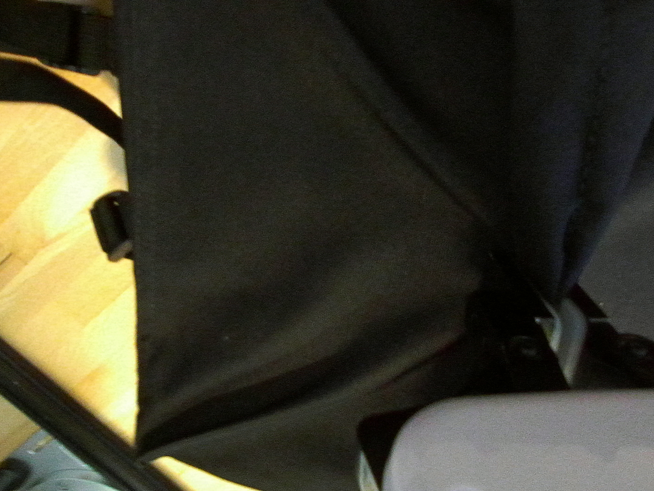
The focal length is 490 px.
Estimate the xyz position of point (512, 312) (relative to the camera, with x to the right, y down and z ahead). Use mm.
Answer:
(50, 18, 132)

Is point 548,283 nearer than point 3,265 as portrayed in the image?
Yes

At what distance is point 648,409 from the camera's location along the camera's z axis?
7.8 centimetres

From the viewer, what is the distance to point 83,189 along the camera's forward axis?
1.018ft

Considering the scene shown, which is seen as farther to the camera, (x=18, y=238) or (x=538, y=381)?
(x=18, y=238)

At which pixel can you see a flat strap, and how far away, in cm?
[7,77], 28.1 cm

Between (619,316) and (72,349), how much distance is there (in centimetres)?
34.9

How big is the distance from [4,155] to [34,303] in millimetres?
105

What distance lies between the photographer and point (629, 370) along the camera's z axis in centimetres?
10.8

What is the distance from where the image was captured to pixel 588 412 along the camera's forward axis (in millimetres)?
77

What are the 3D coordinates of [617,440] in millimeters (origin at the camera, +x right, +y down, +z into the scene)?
(43, 29, 72)

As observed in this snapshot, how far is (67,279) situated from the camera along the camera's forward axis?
336 mm

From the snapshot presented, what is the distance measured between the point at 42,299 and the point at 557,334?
0.341 metres

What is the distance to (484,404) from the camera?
3.14 inches

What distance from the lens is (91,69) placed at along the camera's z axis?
0.273 meters

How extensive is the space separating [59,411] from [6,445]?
0.082 m

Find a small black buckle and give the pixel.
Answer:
(112, 225)

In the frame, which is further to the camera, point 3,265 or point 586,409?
point 3,265

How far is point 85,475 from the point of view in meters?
0.394
